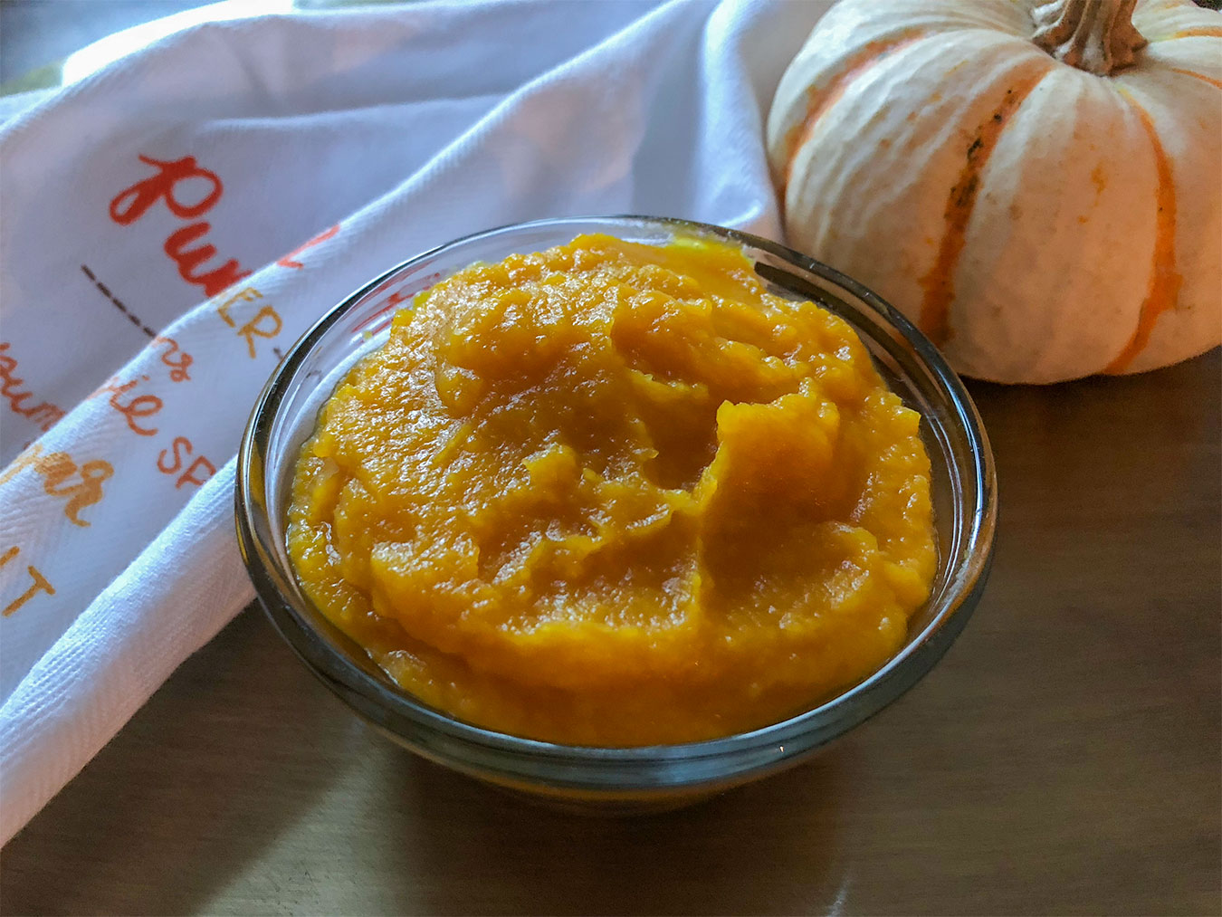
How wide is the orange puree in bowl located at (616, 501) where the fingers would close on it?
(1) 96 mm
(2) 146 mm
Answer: (1)
